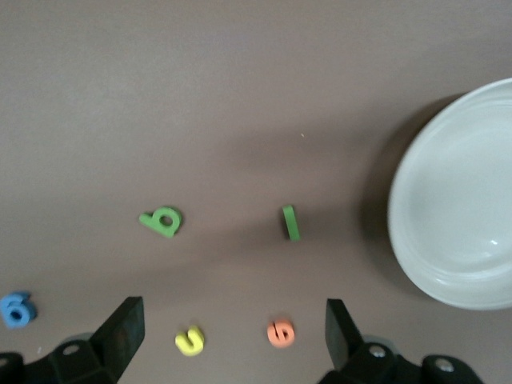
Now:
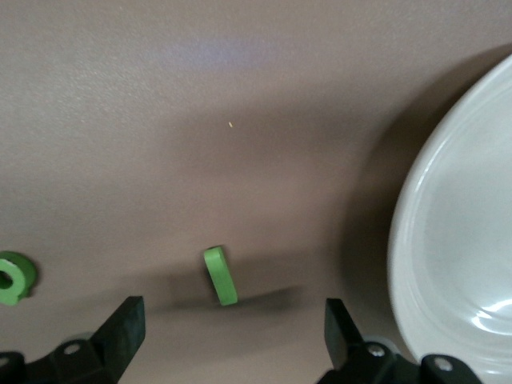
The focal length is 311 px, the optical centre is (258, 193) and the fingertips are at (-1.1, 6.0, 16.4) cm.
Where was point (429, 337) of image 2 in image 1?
[416, 266]
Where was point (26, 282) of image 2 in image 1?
[180, 222]
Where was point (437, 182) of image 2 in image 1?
[415, 172]
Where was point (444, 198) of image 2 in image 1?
[421, 180]
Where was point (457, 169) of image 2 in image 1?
[428, 163]
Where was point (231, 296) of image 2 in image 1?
[297, 235]
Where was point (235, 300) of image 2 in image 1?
[299, 239]
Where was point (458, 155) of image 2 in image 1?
[428, 155]
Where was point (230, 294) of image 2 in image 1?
[297, 234]
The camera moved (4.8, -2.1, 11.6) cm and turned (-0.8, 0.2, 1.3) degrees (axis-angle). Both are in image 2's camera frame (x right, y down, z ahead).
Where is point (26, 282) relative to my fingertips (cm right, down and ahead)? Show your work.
In image 1: (180, 222)
Lens distortion: small
Without the rotation = (180, 222) rotated by (0.8, -0.2, -1.3) degrees = (180, 219)
Shift in x = 180 - 26 = 154 px
Pixels from centre = 180 - 258 = -78 px
Depth = (focal length · move right - pixels from centre · move ahead) / shift = (311 · 4.8 - (-78) · 11.6) / 154 = (1492.8 - (-904.8)) / 154 = 2397.6 / 154 = 15.6 cm
Right of the camera ≈ -11.8 cm
Down from the camera ≈ 4.5 cm
Offset = (right, down, depth) - fingertips = (-11.8, 4.5, 15.6) - (-1.1, 6.0, 16.4) = (-10.7, -1.5, -0.8) cm
Between the fingers? no
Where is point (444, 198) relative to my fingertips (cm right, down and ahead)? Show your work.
In image 1: (421, 180)
Lens distortion: small
Without the rotation = (421, 180) rotated by (0.8, -0.2, -1.3) degrees = (419, 172)
Shift in y = 172 - 198 = -26 px
Pixels from centre = 172 - 193 = -21 px
Depth = (focal length · move down - pixels from centre · move ahead) / shift = (311 · (-2.1) - (-21) · 11.6) / (-26) = (-653.1 - (-243.6)) / (-26) = -409.5 / (-26) = 15.8 cm
Right of the camera = (x - centre x) · depth / focal length = (444 - 258) · 15.8 / 311 = 9.4 cm
Down from the camera = (y - centre y) · depth / focal length = (198 - 193) · 15.8 / 311 = 0.3 cm
Offset = (right, down, depth) - fingertips = (9.4, 0.3, 15.8) - (-1.1, 6.0, 16.4) = (10.5, -5.7, -0.6) cm
Between the fingers? no
